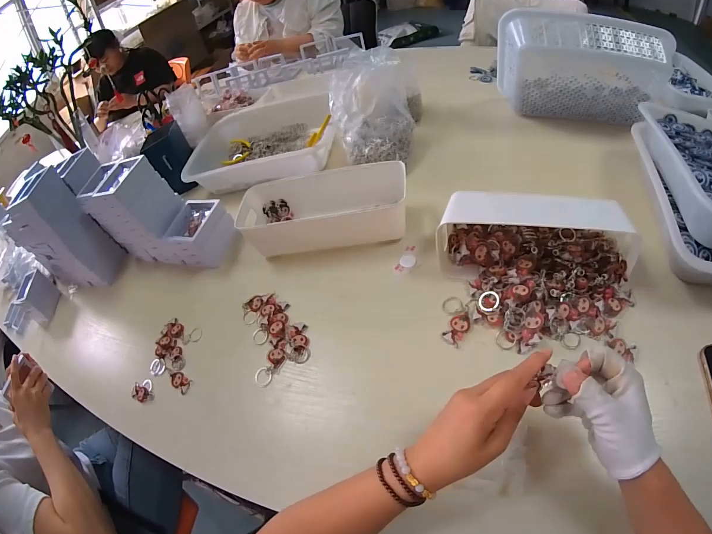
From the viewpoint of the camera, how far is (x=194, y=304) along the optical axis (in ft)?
1.816

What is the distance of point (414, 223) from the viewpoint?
54.2 cm

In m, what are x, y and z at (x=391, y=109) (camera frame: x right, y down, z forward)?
(0.056, -0.284, 0.613)

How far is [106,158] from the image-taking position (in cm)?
78.9

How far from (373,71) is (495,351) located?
49.1cm

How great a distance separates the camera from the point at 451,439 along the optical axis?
251 mm

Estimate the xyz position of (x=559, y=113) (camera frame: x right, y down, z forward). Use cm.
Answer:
(39.1, -31.3, 59.2)

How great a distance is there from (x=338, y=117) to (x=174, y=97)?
0.415 m

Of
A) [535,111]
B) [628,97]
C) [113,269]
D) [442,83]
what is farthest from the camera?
[442,83]

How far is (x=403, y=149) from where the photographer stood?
1.960 feet

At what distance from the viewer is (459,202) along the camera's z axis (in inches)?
16.77

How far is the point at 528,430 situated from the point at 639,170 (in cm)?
51.1

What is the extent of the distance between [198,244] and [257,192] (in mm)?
128

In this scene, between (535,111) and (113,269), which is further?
(113,269)

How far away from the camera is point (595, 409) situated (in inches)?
8.65

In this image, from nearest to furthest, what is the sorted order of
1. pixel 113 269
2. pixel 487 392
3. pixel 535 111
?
1. pixel 487 392
2. pixel 535 111
3. pixel 113 269

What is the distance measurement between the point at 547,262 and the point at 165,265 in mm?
654

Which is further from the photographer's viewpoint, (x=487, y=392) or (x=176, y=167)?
(x=176, y=167)

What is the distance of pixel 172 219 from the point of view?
1.898 feet

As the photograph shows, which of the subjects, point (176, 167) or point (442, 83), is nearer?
point (176, 167)

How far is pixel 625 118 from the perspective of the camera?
1.780ft

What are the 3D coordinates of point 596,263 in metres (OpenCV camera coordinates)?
(0.299, -0.005, 0.385)

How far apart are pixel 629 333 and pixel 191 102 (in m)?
0.924
